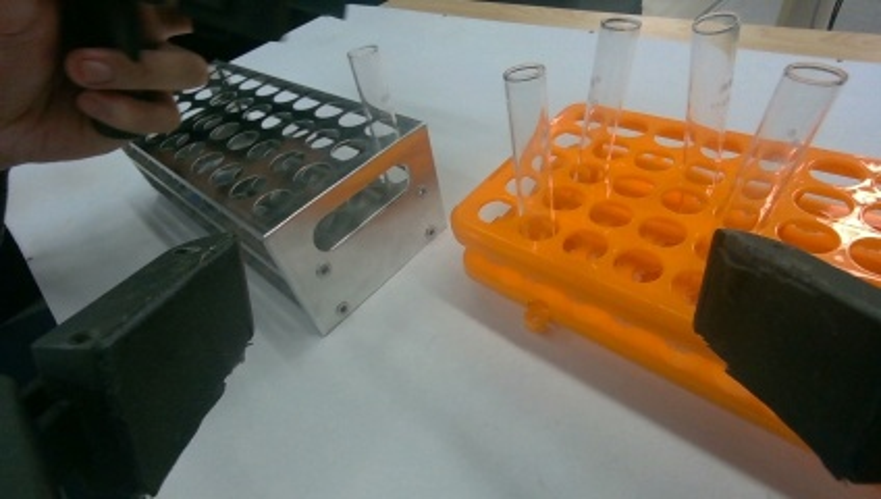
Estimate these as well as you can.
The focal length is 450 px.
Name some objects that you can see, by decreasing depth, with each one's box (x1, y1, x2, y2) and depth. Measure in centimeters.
- clear glass test tube: [347, 46, 399, 139], 21.3 cm
- metal test tube rack: [127, 62, 447, 335], 20.6 cm
- orange test tube rack: [451, 104, 881, 443], 18.1 cm
- clear glass test tube: [576, 17, 642, 183], 17.4 cm
- clear glass test tube: [503, 62, 557, 241], 15.9 cm
- clear glass test tube: [682, 12, 740, 195], 15.9 cm
- clear glass test tube: [719, 62, 848, 231], 12.9 cm

